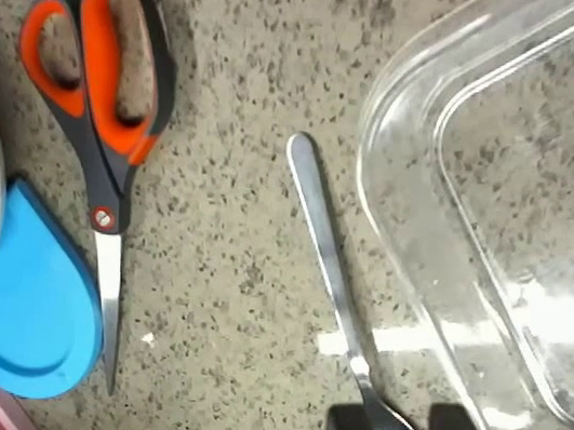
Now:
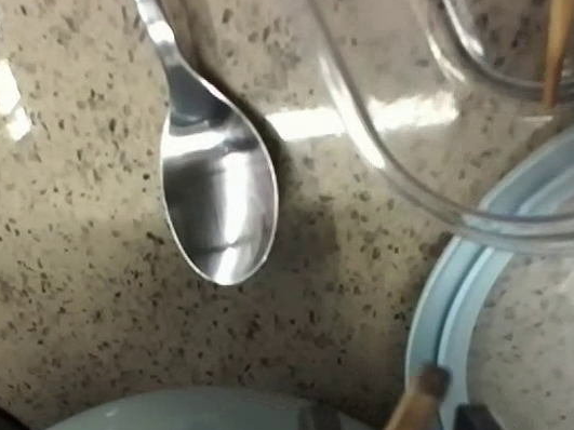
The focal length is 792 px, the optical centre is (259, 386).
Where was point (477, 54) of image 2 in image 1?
[562, 408]
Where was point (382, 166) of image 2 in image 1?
out of view
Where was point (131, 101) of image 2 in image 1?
hidden
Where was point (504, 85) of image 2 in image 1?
out of view
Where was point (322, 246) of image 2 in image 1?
out of view
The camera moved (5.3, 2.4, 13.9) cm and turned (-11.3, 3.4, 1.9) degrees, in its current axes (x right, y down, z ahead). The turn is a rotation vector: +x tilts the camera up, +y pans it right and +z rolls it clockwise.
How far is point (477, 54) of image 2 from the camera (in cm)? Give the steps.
Match in image 1: (562, 408)
Lens distortion: small
With the camera's turn undone = (562, 408) rotated by (11.3, -3.4, -1.9) degrees = (511, 242)
Parallax in y = 242 − 54 = 188 px
Pixels from centre = 242 − 386 = -144 px
Depth = (focal length × move down − pixels from centre × move ahead) / parallax = (792 × 2.4 − (-144) × 13.9) / 188 = (1900.8 − (-2001.6)) / 188 = 3902.4 / 188 = 20.8 cm
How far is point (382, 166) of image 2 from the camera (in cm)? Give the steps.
Match in image 1: out of view, so can't triangulate
Depth ≈ 16.9 cm
